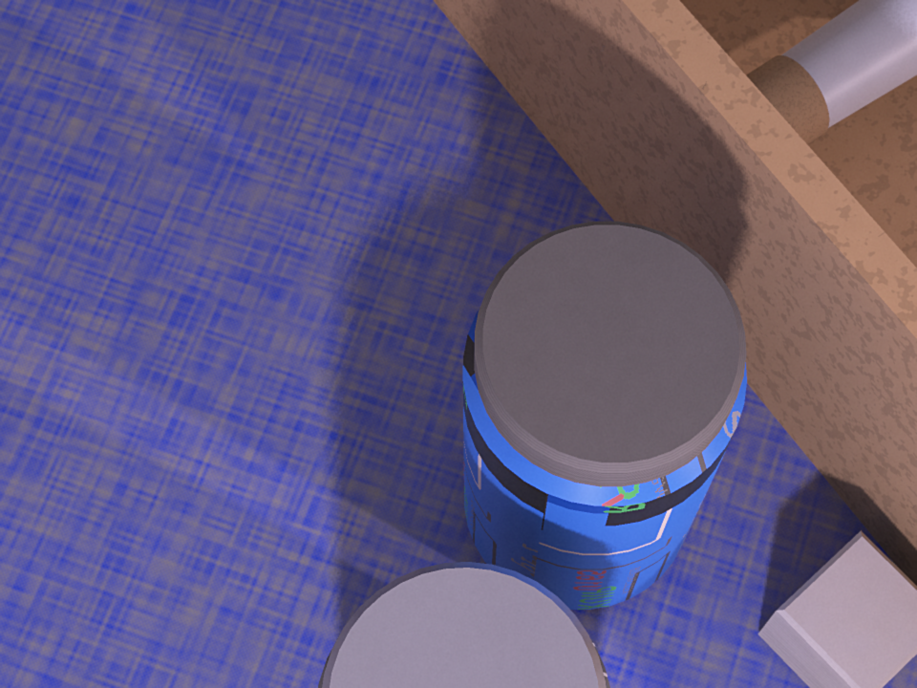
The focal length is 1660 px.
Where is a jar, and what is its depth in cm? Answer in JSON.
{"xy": [598, 407], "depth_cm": 39.9}
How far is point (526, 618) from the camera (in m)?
0.406
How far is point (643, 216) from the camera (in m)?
0.547
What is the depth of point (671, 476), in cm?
41.0
